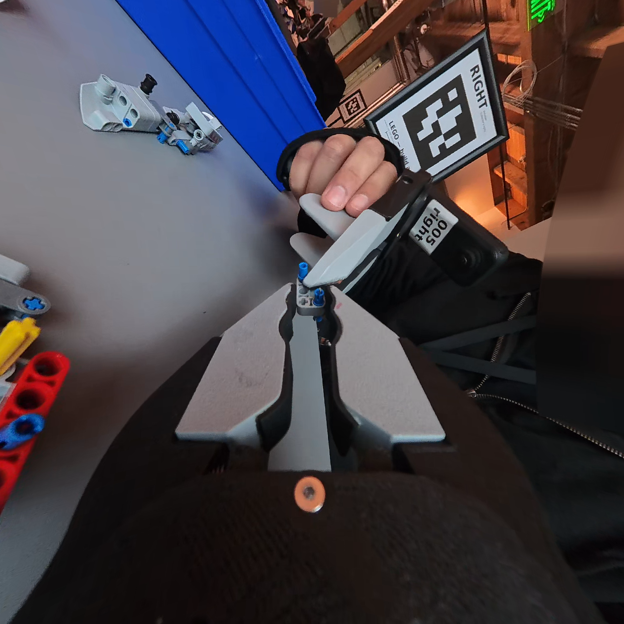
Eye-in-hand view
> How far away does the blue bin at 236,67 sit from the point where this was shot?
0.27 metres.
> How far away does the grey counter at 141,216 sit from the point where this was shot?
0.15 metres.
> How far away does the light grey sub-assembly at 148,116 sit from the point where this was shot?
0.17 metres.
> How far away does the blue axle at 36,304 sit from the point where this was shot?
0.08 metres.
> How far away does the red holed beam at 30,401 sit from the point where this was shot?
0.06 metres.
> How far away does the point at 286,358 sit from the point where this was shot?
0.09 metres.
